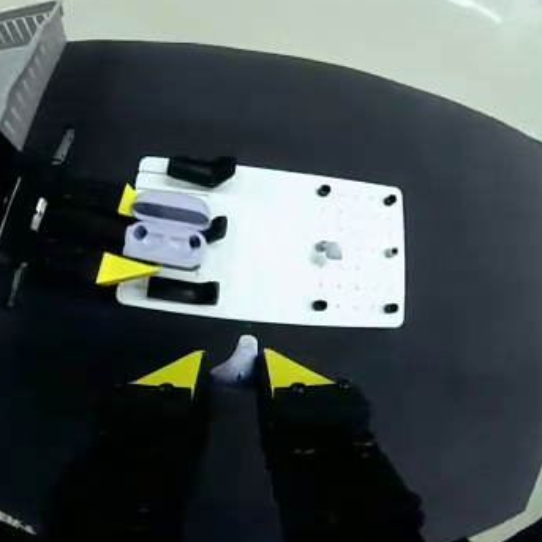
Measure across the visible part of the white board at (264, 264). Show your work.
Physical size: about 15.5 cm
Opposite edges: (259, 321), (274, 171)
Size in the image = sqrt((274 - 259)^2 + (321 - 171)^2) = 151 px
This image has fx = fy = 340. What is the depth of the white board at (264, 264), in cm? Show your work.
Depth = focal length * physical size / size in the image = 340 * 15.5 / 151 = 34.9 cm
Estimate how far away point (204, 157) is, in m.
0.356
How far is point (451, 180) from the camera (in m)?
0.379
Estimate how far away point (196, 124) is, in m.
0.366
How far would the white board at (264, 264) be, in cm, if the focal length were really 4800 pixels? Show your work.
Depth = focal length * physical size / size in the image = 4800 * 15.5 / 151 = 492.7 cm
